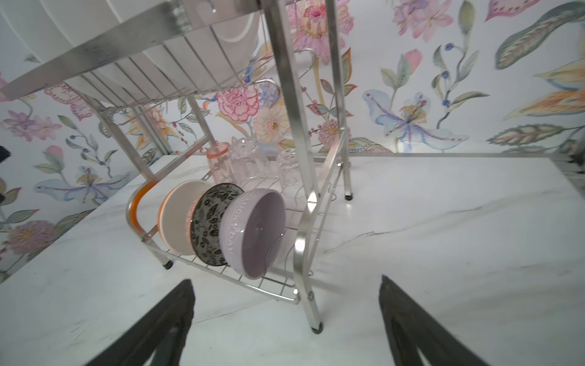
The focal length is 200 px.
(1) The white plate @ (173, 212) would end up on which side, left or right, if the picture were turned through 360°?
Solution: left
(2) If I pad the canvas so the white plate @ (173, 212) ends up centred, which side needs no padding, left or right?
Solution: right
